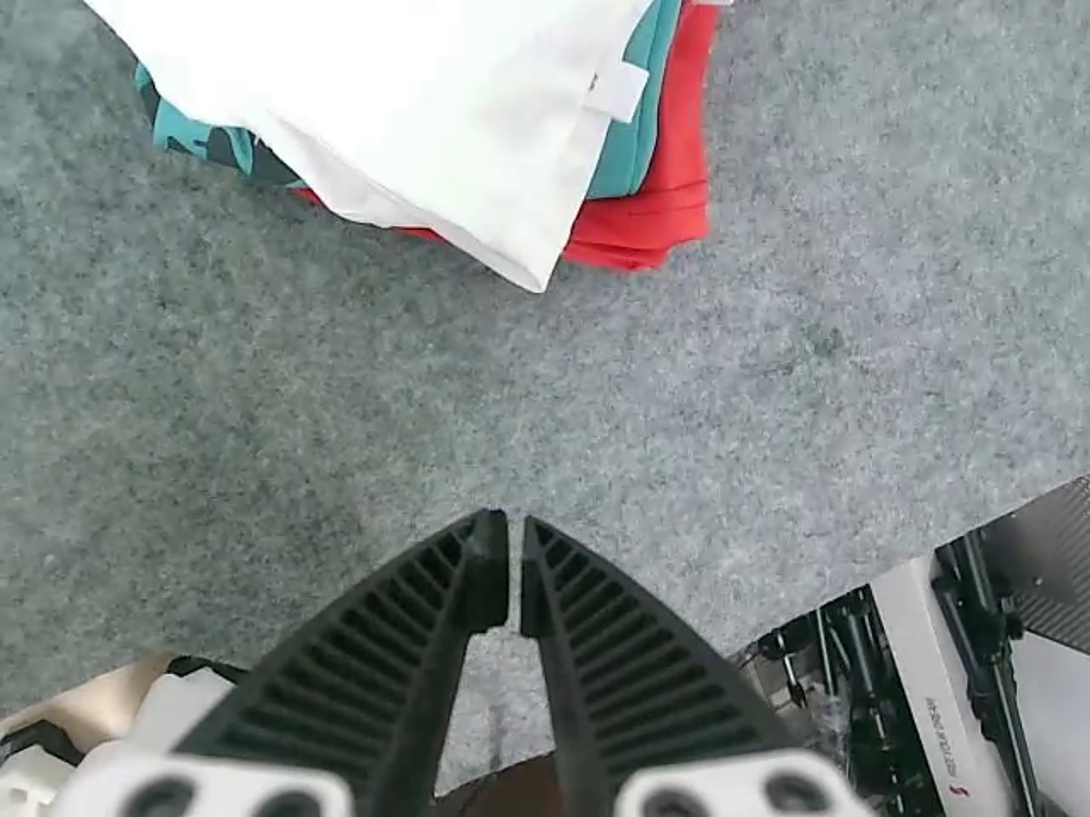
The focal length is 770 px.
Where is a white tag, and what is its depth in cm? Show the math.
Position in the image: (615, 94)
Edges: (607, 113), (627, 63)
Size in pixels = sqrt((627 - 607)^2 + (113 - 63)^2) = 54 px
Physical size ≈ 1.3 cm
Distance from the camera = focal length * physical size / size in pixels = 770 * 1.3 / 54 = 18.5 cm
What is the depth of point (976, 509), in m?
0.331
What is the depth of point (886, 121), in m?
0.298
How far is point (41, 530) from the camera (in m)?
0.240
